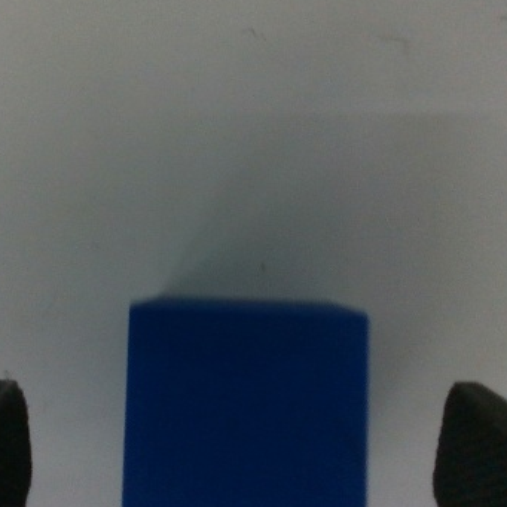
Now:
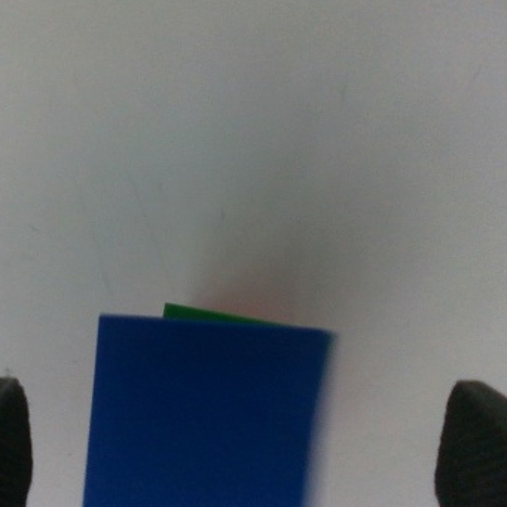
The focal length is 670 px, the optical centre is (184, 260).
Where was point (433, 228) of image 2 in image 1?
out of view
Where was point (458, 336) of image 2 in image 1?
out of view
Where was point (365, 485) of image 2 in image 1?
out of view
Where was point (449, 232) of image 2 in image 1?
out of view
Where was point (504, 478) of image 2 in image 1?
on the gripper
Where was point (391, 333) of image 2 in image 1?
out of view
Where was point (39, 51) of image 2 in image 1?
out of view
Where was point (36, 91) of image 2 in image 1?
out of view
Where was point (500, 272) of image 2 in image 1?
out of view
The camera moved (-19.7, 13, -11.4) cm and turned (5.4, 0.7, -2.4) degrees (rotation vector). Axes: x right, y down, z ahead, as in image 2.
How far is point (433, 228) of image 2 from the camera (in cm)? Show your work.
In image 1: out of view, so can't triangulate
Depth by eye ≈ 28.8 cm
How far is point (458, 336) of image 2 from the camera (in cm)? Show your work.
In image 1: out of view, so can't triangulate
Depth by eye ≈ 28.3 cm
